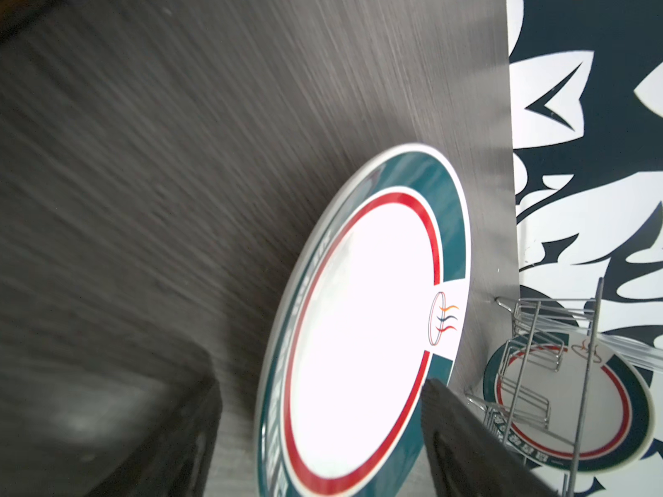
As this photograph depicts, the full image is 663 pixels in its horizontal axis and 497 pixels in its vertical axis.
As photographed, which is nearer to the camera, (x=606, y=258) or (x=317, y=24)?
(x=317, y=24)

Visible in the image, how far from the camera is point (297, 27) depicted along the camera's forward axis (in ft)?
0.331

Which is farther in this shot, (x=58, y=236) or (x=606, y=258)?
(x=606, y=258)

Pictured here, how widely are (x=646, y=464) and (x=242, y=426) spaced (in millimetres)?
849

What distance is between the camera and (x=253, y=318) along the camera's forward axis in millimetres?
108

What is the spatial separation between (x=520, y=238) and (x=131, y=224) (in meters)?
0.663

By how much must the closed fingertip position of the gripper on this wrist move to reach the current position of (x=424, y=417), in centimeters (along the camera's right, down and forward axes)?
(3.6, 0.5, 0.0)

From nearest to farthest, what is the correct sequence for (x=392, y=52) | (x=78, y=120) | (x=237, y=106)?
(x=78, y=120) → (x=237, y=106) → (x=392, y=52)

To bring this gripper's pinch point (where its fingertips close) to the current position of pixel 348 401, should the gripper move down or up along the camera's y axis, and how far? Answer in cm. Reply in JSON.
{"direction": "down", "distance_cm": 3.2}

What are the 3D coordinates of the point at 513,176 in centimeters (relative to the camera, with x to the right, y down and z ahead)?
(26.5, -10.0, 41.9)

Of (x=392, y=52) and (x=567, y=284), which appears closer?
(x=392, y=52)

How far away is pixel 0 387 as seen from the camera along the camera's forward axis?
59 mm

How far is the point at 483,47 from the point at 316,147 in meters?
0.232

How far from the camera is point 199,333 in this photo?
9.2cm

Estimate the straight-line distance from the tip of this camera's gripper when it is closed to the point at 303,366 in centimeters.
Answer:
2.8

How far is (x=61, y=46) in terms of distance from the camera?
5.6 cm

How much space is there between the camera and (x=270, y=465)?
3.81 inches

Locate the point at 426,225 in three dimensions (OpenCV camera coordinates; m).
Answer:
(0.061, -0.014, 0.184)

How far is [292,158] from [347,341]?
0.091 m

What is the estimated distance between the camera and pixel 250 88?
91 millimetres

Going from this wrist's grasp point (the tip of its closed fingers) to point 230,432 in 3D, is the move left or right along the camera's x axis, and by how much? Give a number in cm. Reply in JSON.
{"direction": "left", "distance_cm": 3.4}

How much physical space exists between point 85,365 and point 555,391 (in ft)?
1.632

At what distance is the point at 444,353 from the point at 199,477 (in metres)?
0.198

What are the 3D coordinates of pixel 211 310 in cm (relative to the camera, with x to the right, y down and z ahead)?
(-4.2, 2.0, 9.4)

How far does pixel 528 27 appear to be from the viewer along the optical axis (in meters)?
0.315

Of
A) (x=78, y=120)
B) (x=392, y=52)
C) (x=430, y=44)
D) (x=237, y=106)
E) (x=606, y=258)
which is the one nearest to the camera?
(x=78, y=120)

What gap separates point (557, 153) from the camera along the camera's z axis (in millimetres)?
411
